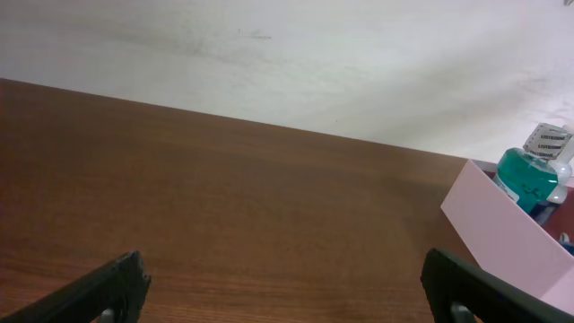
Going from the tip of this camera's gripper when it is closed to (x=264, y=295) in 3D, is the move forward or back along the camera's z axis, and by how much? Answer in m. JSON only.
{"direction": "forward", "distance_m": 0.181}

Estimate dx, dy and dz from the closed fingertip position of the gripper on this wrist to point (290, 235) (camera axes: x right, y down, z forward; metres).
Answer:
(0.004, 0.054, 0.255)

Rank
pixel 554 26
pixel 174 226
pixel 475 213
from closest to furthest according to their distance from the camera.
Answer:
pixel 174 226 → pixel 475 213 → pixel 554 26

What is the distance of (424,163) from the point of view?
590mm

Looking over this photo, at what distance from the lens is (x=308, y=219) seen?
38.1 centimetres

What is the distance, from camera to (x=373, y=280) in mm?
314

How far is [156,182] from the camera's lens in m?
0.390

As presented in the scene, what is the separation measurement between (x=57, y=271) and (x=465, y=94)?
0.710 metres

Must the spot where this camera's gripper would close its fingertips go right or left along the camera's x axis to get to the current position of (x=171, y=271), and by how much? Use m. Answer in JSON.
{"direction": "left", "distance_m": 0.111}

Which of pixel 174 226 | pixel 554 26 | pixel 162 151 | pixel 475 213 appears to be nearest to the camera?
pixel 174 226

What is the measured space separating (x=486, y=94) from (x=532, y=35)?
0.123 meters

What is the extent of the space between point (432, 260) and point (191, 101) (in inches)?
23.26

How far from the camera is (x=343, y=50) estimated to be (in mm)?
557

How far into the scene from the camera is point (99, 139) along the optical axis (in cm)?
45.3

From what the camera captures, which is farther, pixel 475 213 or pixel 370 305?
pixel 475 213

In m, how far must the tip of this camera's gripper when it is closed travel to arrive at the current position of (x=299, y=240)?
0.259

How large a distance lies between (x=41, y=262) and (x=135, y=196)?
0.113 metres

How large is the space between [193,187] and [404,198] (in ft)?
1.056

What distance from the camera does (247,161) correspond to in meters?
0.479

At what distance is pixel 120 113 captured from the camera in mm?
544

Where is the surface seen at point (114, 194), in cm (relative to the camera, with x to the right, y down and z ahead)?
(-21.3, 3.9, 35.5)

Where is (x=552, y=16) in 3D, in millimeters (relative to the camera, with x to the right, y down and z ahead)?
(483, -265, 527)

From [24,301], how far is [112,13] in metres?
0.490

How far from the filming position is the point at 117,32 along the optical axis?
539mm

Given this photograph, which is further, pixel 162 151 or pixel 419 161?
pixel 419 161

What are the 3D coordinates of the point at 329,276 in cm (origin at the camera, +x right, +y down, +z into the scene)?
(4.4, 12.2, 30.8)

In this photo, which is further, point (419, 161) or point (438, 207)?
point (419, 161)
